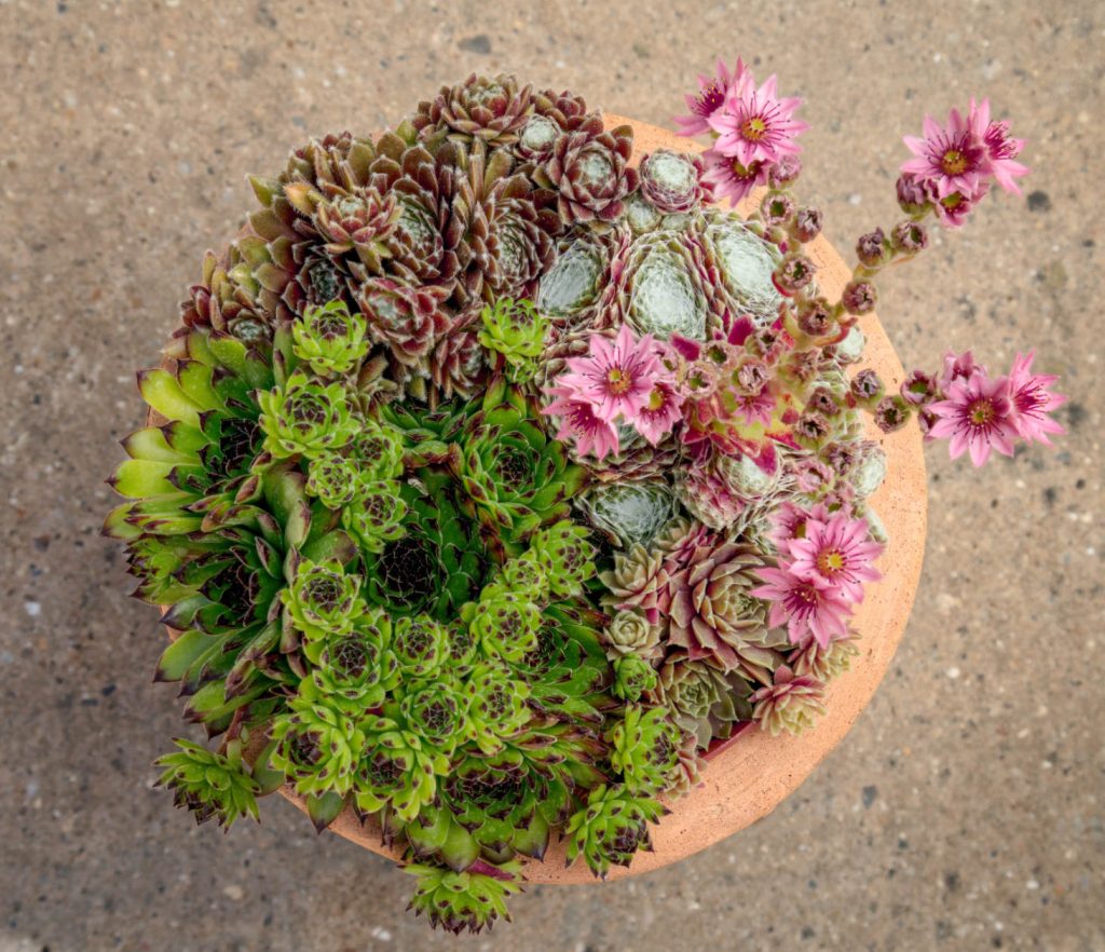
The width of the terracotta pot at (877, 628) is 7.1 inches.
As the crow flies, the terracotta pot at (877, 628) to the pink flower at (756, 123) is 6.4 inches.
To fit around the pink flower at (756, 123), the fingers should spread 0.9 inches.
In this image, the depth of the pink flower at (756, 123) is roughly 15.4 inches.
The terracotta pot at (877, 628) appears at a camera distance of 18.4 inches.
